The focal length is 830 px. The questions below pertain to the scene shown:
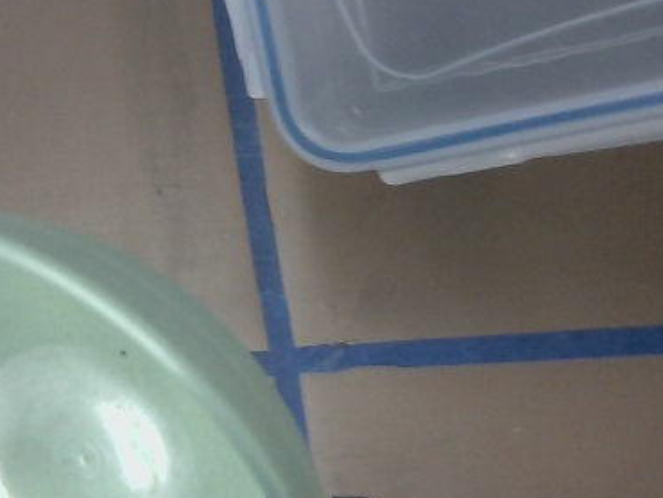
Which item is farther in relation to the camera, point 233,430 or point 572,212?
point 572,212

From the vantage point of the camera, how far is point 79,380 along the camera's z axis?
184mm

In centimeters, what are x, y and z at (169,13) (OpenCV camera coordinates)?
(-5.8, -8.4, 29.4)

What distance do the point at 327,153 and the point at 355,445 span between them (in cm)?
13.8

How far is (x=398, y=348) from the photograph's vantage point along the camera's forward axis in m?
0.301

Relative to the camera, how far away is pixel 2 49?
30.9 cm

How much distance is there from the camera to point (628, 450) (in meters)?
0.291

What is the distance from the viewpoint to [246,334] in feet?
1.023

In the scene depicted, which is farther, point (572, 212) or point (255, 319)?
point (255, 319)

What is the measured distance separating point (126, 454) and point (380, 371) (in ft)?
0.431

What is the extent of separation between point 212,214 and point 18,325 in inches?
5.38

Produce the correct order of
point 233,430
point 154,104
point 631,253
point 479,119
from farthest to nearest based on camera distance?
point 154,104
point 631,253
point 479,119
point 233,430

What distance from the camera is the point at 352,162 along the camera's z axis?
0.701 feet

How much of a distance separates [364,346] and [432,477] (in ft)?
0.177

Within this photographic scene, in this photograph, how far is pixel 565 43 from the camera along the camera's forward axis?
0.895 ft

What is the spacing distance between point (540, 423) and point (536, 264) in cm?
5.6

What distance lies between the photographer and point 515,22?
27.4cm

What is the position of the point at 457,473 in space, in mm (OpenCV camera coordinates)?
(45, 81, 305)

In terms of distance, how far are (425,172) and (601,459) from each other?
0.449 feet

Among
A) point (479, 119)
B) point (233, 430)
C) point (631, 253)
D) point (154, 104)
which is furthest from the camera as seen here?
point (154, 104)

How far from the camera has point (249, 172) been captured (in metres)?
0.300

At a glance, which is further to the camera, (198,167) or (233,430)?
(198,167)

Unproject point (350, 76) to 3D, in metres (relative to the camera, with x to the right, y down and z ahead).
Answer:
(0.006, -0.059, 0.286)
